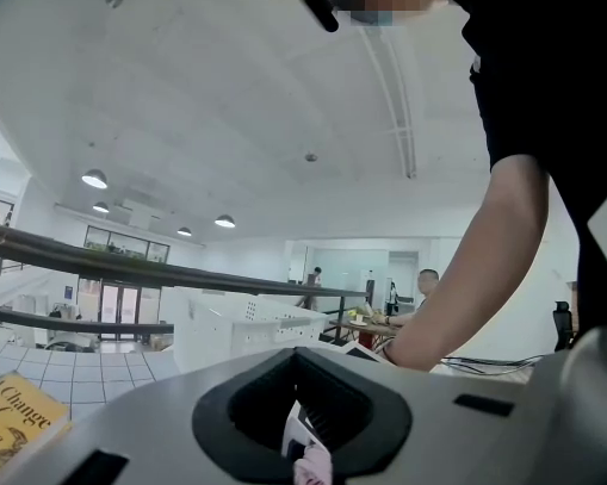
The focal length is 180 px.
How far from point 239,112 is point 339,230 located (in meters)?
3.018

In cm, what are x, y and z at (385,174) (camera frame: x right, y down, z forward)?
(178.8, -148.6, 367.6)

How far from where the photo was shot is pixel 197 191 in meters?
5.025

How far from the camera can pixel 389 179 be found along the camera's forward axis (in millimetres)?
3618

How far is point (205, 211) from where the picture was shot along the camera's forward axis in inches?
244.59

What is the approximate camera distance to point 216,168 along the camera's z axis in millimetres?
4097

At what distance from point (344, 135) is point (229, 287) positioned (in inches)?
127.18

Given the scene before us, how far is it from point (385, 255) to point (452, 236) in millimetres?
2317

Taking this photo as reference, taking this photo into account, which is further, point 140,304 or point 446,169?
point 140,304

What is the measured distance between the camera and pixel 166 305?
612.1 centimetres

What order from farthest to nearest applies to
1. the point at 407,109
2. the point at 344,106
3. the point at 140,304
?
the point at 140,304 → the point at 344,106 → the point at 407,109

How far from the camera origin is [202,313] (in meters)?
0.270

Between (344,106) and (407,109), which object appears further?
(344,106)

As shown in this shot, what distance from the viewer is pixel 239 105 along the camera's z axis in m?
2.464

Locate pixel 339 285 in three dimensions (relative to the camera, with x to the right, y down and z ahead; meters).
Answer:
(1.129, 1.335, 5.493)

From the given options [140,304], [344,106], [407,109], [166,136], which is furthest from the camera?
[140,304]

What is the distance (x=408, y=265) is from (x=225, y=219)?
211.91 inches

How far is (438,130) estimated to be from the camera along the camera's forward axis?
88.74 inches

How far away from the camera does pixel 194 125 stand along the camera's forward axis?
278.7cm

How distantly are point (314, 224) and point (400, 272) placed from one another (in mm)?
3211

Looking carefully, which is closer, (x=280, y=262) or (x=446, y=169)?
(x=446, y=169)

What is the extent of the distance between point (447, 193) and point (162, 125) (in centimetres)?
567.9

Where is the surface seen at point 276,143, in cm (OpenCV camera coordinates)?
(-51.8, -197.4, 333.1)
